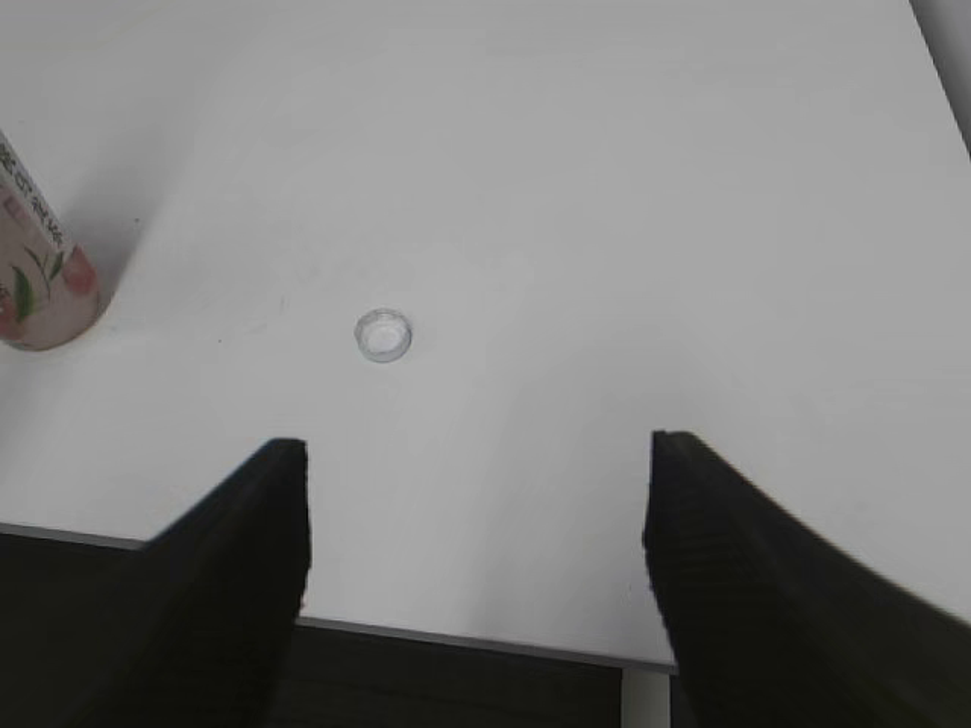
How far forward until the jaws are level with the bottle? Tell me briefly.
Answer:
I'd say 28.1 cm.
